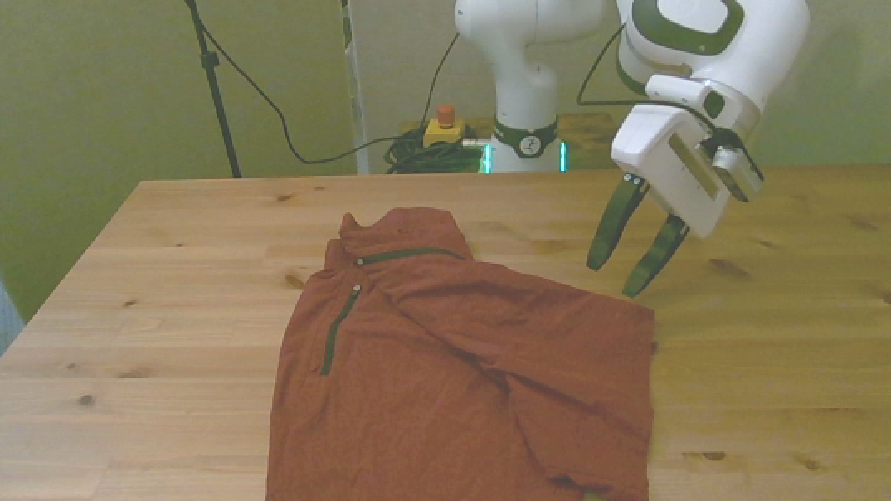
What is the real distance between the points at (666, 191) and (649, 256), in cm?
9.1
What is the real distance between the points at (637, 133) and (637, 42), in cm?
12.8
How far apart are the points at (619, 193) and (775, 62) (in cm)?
20.1
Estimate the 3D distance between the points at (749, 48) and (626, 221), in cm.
21.1
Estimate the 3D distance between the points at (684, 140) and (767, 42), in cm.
12.6
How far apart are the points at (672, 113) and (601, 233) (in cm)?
13.4
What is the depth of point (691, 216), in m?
0.696
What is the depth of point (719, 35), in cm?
64.1
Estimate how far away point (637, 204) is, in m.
0.645
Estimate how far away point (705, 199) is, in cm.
70.1
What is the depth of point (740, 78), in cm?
64.4
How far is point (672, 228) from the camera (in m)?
0.708
